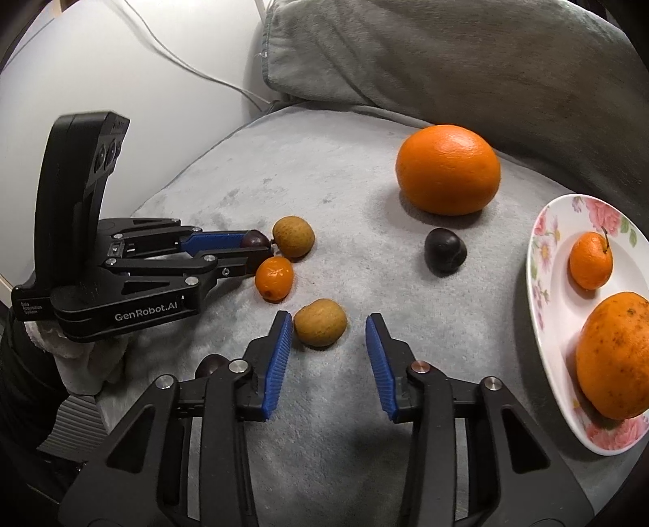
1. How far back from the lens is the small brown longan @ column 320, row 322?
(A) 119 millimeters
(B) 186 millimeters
A
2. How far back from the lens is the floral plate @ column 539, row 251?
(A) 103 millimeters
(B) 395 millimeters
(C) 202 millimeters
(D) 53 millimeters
A
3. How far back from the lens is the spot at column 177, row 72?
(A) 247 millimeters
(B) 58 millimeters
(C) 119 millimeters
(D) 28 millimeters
A
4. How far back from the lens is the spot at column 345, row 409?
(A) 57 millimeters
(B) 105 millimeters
B
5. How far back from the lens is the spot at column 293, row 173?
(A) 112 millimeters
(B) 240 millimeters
B
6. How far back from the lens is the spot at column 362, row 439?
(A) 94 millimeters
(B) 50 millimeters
A
